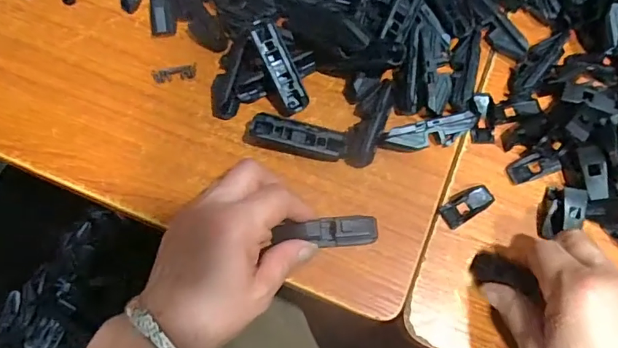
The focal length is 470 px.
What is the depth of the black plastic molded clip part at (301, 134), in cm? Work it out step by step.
Edges: (247, 125), (346, 150)
Actual size: about 7.9 cm
Apparent size = sqrt((346 - 247)^2 + (150 - 125)^2) = 102 px
Distance = focal length * actual size / apparent size = 470 * 7.9 / 102 = 36.4 cm
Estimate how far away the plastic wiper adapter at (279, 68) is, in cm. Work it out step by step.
Edges: (258, 20), (296, 113)
Actual size: about 8.0 cm
Apparent size = sqrt((296 - 258)^2 + (113 - 20)^2) = 100 px
Distance = focal length * actual size / apparent size = 470 * 8.0 / 100 = 37.6 cm
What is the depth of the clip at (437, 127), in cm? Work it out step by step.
Edges: (380, 145), (476, 124)
Actual size: about 7.7 cm
Apparent size = sqrt((476 - 380)^2 + (145 - 124)^2) = 98 px
Distance = focal length * actual size / apparent size = 470 * 7.7 / 98 = 36.9 cm
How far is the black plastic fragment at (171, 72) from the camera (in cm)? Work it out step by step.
Edges: (153, 78), (196, 70)
Actual size: about 3.7 cm
Apparent size = sqrt((196 - 153)^2 + (78 - 70)^2) = 44 px
Distance = focal length * actual size / apparent size = 470 * 3.7 / 44 = 39.5 cm
